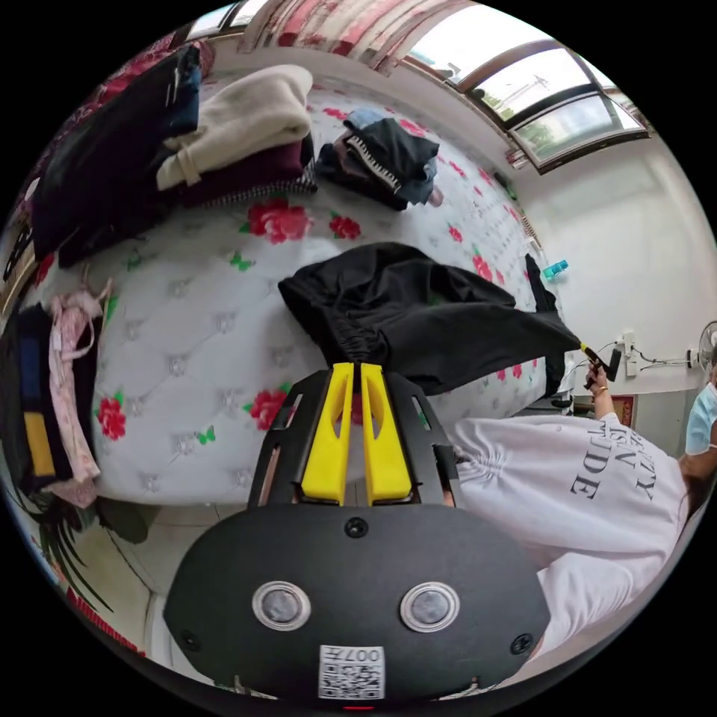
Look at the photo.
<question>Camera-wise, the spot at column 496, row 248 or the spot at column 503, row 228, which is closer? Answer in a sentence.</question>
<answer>I'd say the spot at column 496, row 248.</answer>
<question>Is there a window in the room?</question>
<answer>Yes, there is a window at the upper right.</answer>
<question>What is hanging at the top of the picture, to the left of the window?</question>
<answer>It is a striped curtain in pink, red and pale colours.</answer>
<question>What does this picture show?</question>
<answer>A fisheye view shows a gripper with yellow fingers at a black garment on a flower-patterned bed, with folded clothes around it and a person in a white shirt alongside.</answer>
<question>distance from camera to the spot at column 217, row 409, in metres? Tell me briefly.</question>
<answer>Roughly 0.346 m.</answer>
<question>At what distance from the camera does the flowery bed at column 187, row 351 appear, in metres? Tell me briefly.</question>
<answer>Approximately 0.328 m.</answer>
